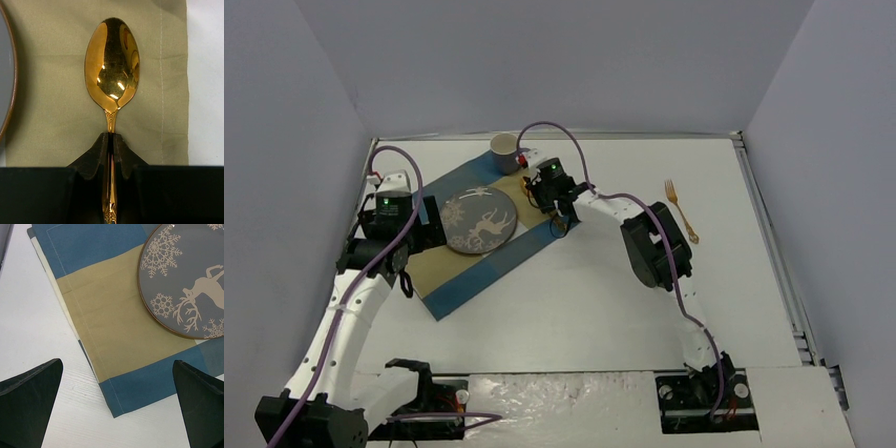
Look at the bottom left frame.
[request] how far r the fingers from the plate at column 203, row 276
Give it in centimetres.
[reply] 25.3 centimetres
